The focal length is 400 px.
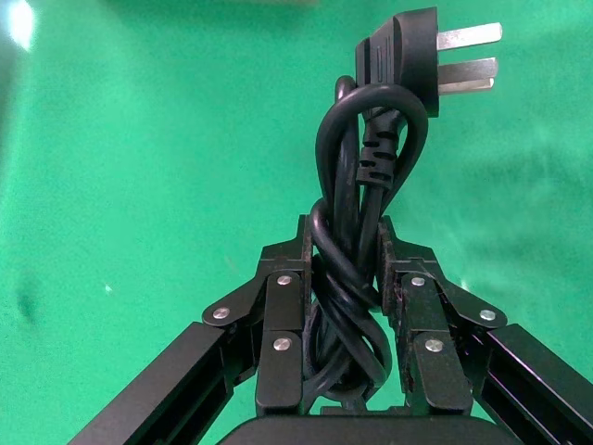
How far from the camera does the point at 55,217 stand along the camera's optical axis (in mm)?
323

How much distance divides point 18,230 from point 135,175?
11.7 cm

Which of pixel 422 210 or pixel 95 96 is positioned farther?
pixel 95 96

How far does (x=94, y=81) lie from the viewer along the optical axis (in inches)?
12.32

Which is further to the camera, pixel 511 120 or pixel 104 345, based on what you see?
pixel 104 345

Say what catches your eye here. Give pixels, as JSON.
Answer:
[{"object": "data cable", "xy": [358, 186]}]

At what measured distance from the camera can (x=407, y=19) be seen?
12.4 centimetres

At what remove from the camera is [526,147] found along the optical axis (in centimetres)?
22.4

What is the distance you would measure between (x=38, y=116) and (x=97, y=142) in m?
0.061

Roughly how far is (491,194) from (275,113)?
14.6cm

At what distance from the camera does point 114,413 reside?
8.1 centimetres

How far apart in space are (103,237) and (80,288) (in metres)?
0.045

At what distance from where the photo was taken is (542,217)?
22.2 cm

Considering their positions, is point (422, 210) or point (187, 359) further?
point (422, 210)

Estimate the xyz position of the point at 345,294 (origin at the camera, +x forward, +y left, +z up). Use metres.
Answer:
(0.143, -0.018, -0.026)

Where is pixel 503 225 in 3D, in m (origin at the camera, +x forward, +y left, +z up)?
(0.228, -0.121, -0.002)

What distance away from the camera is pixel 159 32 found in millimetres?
298

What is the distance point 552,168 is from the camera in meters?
0.220
